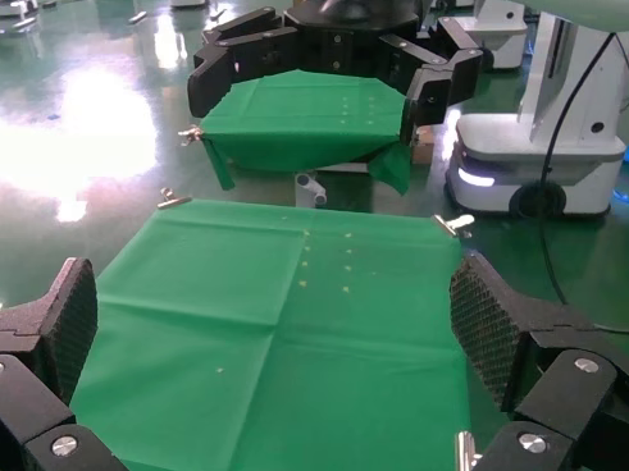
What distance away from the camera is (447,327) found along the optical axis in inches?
32.00

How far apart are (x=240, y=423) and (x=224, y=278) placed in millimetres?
275

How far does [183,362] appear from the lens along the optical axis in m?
0.712

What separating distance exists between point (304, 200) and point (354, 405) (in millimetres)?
897

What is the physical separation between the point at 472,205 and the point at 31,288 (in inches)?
64.44

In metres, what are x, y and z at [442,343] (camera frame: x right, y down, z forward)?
(0.171, 0.148, 0.788)

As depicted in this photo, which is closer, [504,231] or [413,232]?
[413,232]

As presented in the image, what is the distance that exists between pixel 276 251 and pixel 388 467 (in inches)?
16.59

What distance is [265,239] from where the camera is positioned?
38.18 inches

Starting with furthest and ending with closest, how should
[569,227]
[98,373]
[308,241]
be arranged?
[569,227] > [308,241] > [98,373]

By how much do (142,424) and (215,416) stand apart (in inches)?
3.39

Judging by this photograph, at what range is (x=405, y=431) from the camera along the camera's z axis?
661 millimetres

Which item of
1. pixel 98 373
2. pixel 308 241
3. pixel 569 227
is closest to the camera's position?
pixel 98 373

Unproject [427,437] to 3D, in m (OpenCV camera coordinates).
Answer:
(0.127, 0.233, 0.659)

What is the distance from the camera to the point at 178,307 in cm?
79.9

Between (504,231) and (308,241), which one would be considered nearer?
(308,241)

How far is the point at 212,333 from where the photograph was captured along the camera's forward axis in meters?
0.763

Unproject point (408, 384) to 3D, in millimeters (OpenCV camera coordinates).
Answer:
(115, 189, 723)

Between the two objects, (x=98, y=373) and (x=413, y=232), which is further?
(x=413, y=232)

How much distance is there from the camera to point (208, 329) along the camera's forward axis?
0.769 meters

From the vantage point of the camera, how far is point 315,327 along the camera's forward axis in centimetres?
79.9

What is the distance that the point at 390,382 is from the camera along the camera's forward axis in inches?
28.48

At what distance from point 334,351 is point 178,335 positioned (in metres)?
0.215
